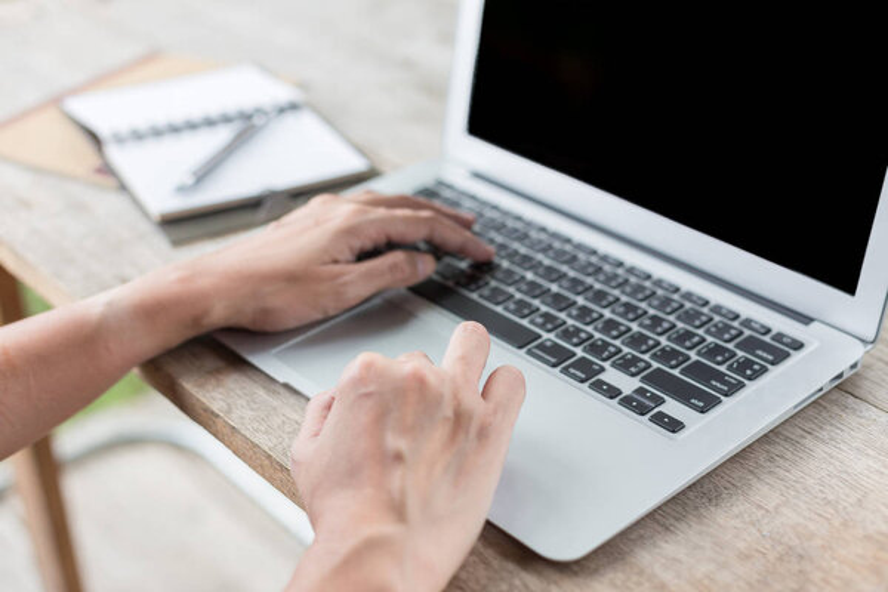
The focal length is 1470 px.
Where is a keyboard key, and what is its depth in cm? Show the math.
Pixel: (475, 313)
Opposite edges: (416, 284), (533, 341)
Apparent size = √((533 − 416)² + (341 − 284)²) = 130 px
Actual size ≈ 7.6 cm
Distance = focal length × actual size / apparent size = 1470 × 7.6 / 130 = 85.9 cm
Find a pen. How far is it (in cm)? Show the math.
Pixel: (227, 150)
Opposite edges: (176, 190), (280, 110)
Apparent size = √((280 − 176)² + (190 − 110)²) = 131 px
Actual size ≈ 9.1 cm
Distance = focal length × actual size / apparent size = 1470 × 9.1 / 131 = 102.1 cm
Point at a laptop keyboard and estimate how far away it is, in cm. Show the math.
Pixel: (601, 318)
Opposite edges: (418, 191), (752, 381)
Apparent size = √((752 − 418)² + (381 − 191)²) = 384 px
Actual size ≈ 22.2 cm
Distance = focal length × actual size / apparent size = 1470 × 22.2 / 384 = 85.0 cm
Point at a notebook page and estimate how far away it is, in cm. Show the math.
Pixel: (243, 170)
Opposite edges: (122, 176), (355, 150)
Apparent size = √((355 − 122)² + (176 − 150)²) = 234 px
Actual size ≈ 16.2 cm
Distance = focal length × actual size / apparent size = 1470 × 16.2 / 234 = 101.8 cm
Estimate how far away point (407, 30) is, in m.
1.264
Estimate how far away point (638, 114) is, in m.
0.892
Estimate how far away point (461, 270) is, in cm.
90.6
